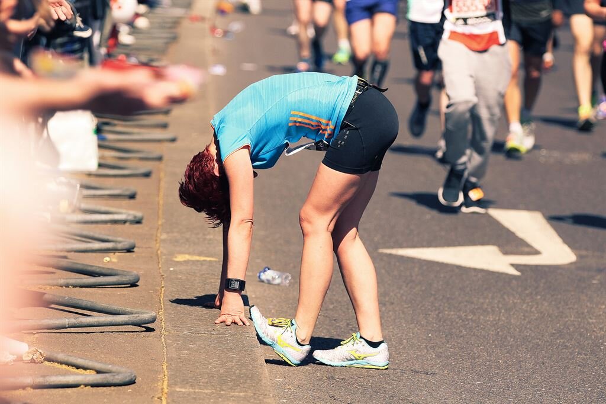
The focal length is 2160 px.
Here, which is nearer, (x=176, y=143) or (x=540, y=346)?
(x=540, y=346)

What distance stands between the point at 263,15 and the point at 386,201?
28.5 m

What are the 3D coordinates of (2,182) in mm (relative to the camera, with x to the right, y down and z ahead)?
(-848, -56, 6102)

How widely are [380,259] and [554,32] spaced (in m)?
18.1

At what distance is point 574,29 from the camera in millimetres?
23094

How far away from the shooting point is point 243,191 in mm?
8758

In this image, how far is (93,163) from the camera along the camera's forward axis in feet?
49.4

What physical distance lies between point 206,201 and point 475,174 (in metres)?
7.37

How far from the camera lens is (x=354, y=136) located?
8.97m

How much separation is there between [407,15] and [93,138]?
5.30m

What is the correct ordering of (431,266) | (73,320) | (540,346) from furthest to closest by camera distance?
(431,266) → (540,346) → (73,320)

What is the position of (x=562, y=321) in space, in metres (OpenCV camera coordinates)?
(1.37, 0.63, 11.39)

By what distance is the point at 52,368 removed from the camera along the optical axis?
26.9ft

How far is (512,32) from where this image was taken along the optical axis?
2109 cm

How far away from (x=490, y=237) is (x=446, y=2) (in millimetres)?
2027

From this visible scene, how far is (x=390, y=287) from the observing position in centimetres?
1227

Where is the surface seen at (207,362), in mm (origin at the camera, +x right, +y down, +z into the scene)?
(-375, 631, 8484)

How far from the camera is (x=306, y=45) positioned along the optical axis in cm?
2758

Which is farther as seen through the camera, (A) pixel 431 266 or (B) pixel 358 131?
(A) pixel 431 266

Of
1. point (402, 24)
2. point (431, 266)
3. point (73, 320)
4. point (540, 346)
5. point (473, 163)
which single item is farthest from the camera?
point (402, 24)

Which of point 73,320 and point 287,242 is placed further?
point 287,242

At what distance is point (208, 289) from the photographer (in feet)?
34.9

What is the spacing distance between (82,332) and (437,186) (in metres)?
9.06
